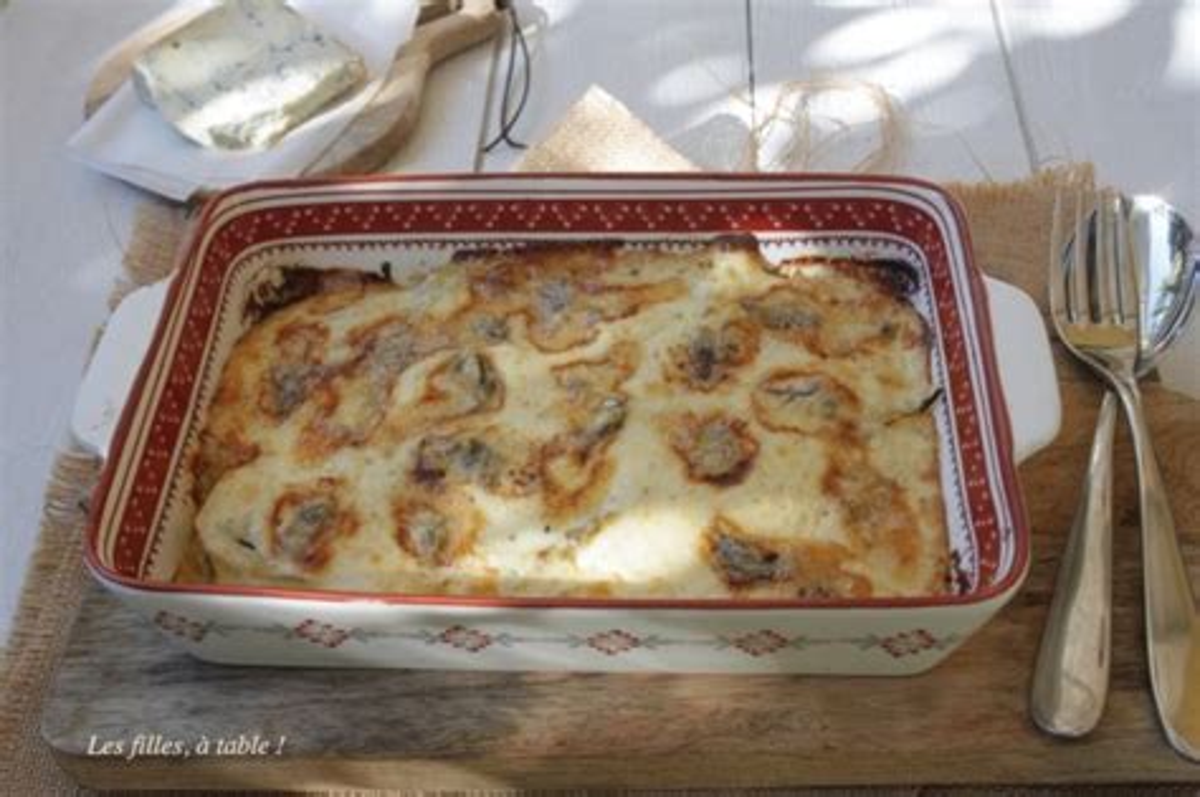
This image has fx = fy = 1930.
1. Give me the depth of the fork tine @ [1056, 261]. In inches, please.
27.3 inches
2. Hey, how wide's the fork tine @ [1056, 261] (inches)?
0.2 inches
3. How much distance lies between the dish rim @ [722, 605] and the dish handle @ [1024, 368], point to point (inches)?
5.6 inches
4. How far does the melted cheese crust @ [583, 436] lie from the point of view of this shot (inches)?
24.5 inches
